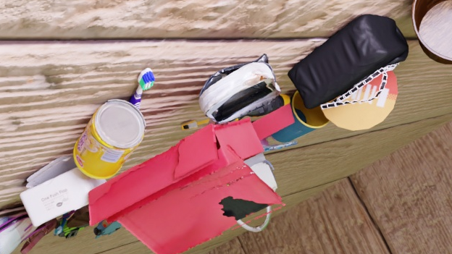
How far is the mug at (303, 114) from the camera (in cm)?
119.1
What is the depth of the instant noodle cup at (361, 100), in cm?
111.4
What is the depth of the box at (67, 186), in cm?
96.0
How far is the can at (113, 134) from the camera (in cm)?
83.8
